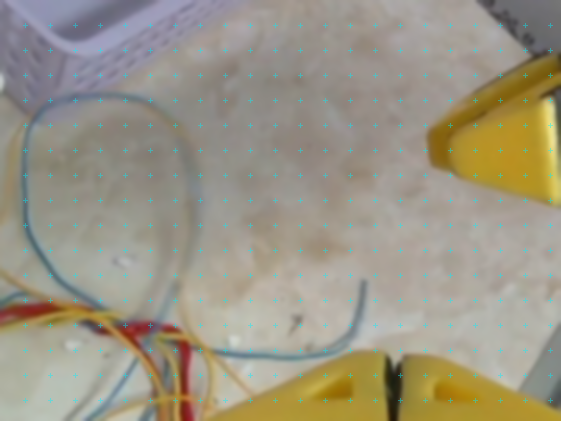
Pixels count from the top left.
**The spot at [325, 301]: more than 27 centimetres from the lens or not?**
yes

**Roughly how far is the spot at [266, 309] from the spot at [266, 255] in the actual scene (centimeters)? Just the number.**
3.4

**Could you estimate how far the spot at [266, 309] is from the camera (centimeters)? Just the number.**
42.7

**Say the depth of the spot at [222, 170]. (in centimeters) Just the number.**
46.3

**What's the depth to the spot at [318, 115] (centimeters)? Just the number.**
51.7

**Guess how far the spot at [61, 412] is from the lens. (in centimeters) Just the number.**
36.3

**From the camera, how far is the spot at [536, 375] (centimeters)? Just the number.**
47.2

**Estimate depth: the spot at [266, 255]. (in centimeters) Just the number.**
44.4

